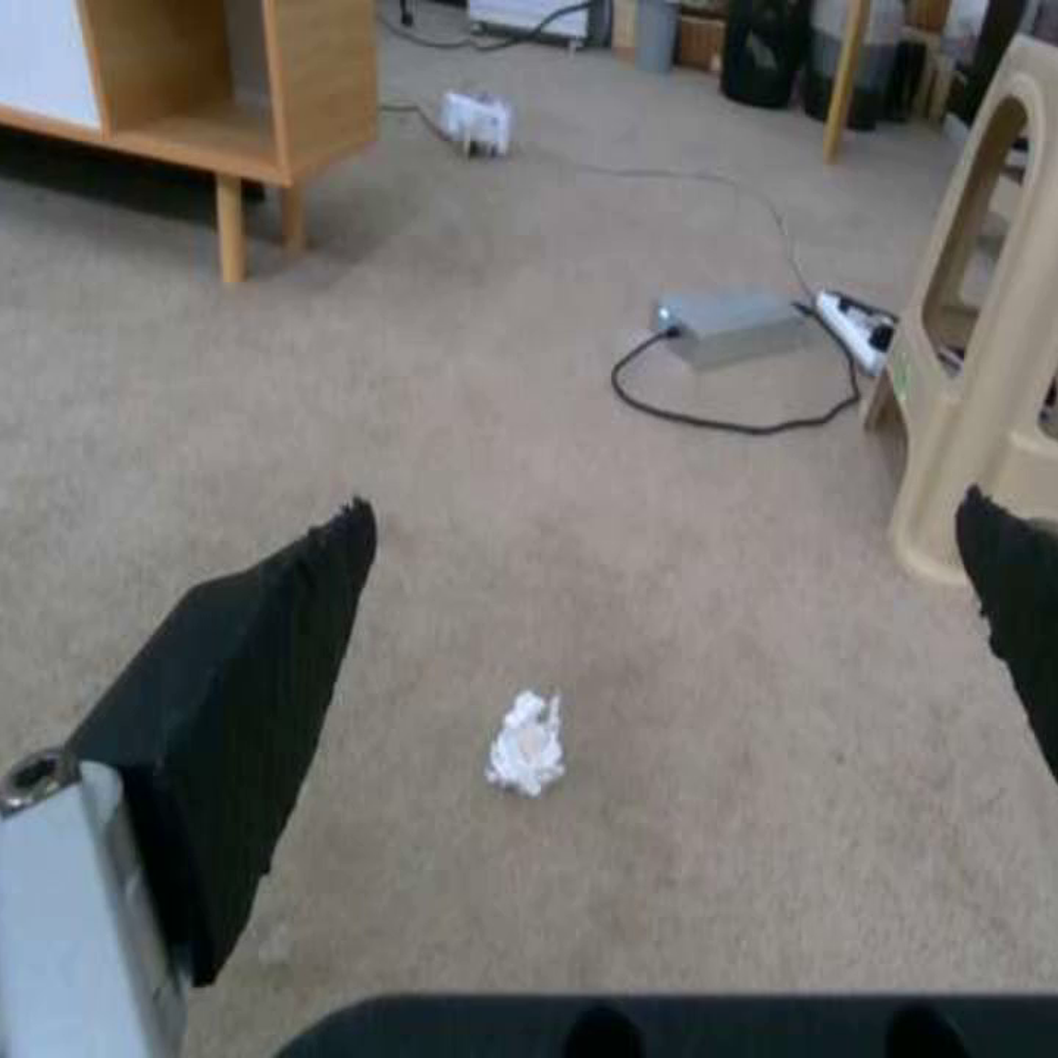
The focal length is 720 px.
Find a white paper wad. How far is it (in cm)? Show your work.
Location: (526, 744)
Edges: (495, 738), (563, 750)
Size in pixels = √((563 - 495)² + (750 - 738)²) = 69 px
Real size ≈ 5.5 cm
Depth = focal length × real size / size in pixels = 720 × 5.5 / 69 = 57.4 cm
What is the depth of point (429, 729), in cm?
60.4
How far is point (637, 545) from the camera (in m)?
0.82
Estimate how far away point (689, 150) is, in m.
2.23
